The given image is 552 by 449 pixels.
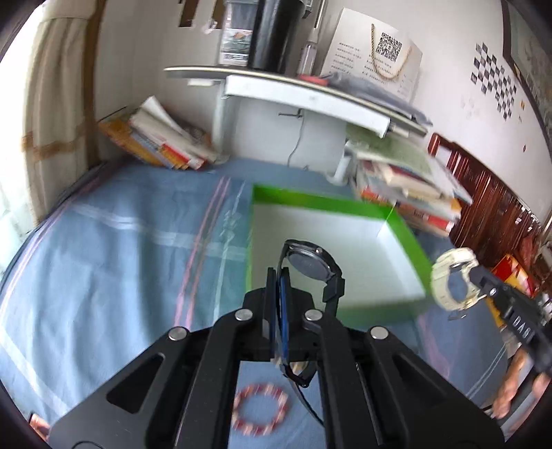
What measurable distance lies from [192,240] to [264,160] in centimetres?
38.3

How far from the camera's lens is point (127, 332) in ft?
0.560

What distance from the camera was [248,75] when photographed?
23.7cm

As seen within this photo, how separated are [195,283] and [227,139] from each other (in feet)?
1.453

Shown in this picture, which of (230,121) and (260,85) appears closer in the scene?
(260,85)

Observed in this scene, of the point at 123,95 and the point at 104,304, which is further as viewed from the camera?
the point at 123,95

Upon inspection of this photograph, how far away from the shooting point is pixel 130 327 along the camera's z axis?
176 millimetres

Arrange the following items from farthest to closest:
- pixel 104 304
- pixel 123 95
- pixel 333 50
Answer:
pixel 123 95 → pixel 333 50 → pixel 104 304

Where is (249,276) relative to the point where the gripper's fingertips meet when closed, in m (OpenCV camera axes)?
(-0.024, 0.019, 0.061)

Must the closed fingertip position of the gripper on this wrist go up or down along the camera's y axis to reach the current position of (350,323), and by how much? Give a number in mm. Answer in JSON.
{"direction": "down", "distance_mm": 87}

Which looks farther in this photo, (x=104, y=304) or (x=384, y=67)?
(x=384, y=67)

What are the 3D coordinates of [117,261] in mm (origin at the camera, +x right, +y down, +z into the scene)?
(-226, 61, 238)

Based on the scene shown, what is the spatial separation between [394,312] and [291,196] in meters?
0.232

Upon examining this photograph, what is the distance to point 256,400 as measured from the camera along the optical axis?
0.154 m

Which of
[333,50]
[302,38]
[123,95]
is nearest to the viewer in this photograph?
[302,38]

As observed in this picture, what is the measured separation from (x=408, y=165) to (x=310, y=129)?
31.1 cm

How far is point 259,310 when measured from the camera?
8.1 cm

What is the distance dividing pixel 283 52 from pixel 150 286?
15.17 inches

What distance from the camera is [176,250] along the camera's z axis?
284 mm

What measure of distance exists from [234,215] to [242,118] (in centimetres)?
31.7

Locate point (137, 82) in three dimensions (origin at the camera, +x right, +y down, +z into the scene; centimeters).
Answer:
(-40.6, -40.2, 42.6)

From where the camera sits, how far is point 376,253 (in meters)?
0.366

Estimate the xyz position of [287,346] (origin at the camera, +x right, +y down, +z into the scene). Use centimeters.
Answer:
(0.4, 4.4, 6.3)

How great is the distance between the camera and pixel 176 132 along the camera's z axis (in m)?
0.403

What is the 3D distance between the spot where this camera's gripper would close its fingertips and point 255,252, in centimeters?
18.0

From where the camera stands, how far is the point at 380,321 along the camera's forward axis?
22.9 centimetres

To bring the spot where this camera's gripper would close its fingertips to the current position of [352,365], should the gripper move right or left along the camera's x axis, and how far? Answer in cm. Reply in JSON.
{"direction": "right", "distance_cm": 2.3}
